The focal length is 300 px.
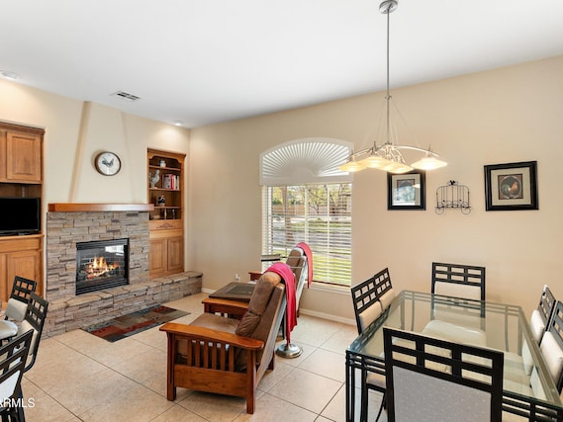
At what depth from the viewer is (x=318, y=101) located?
4192 mm

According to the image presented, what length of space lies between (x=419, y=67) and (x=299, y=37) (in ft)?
4.57

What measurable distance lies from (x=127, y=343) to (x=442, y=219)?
390 cm

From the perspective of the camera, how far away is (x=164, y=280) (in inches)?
201

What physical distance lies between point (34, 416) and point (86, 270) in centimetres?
250

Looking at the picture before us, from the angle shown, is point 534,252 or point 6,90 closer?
point 534,252

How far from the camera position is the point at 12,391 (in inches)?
55.6

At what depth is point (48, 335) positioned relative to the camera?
3.63m

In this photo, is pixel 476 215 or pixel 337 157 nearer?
pixel 476 215

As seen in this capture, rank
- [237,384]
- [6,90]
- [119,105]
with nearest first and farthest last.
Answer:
[237,384] → [6,90] → [119,105]

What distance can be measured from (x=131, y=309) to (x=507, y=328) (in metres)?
4.56

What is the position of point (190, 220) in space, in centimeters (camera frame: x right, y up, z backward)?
(-174, -19, -579)

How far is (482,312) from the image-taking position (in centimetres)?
260

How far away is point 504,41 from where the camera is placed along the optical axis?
2.68 metres

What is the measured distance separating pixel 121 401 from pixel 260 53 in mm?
3297

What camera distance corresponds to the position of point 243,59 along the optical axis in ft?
10.0

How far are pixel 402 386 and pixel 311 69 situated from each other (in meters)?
2.98

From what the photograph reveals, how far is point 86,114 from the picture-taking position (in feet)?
14.1

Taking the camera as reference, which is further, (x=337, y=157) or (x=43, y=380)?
(x=337, y=157)

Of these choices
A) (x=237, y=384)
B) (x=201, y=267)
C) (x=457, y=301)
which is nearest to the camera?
(x=237, y=384)

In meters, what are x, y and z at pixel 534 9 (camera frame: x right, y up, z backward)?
(1.88, 1.50, -2.25)

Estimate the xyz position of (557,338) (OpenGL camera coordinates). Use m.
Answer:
(1.54, -0.71, -1.69)

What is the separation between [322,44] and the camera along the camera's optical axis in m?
2.76
